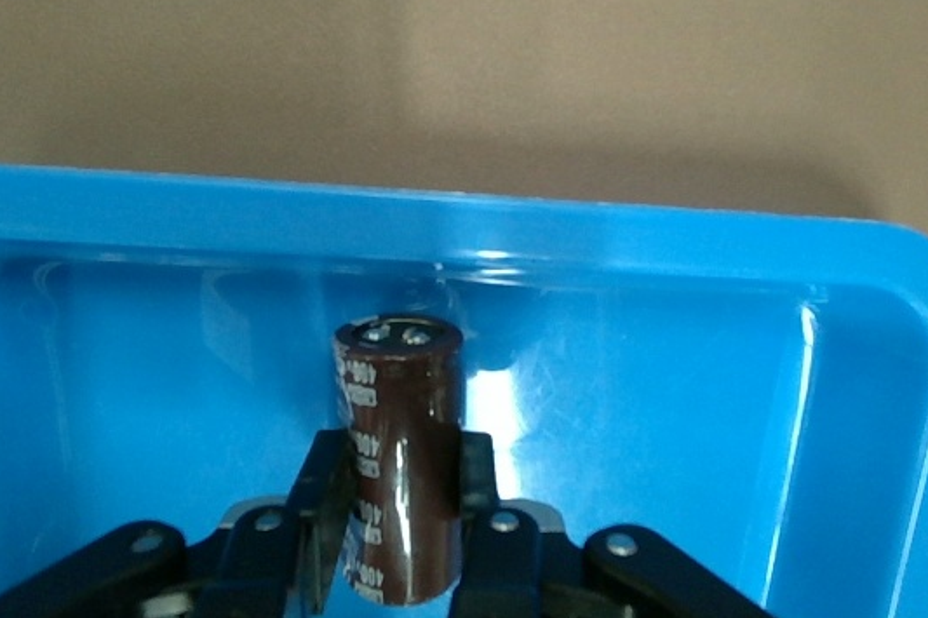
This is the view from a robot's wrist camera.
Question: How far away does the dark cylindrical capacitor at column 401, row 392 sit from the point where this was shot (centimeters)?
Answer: approximately 14.0 cm

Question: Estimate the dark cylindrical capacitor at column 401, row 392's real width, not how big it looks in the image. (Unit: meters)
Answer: approximately 0.022 m

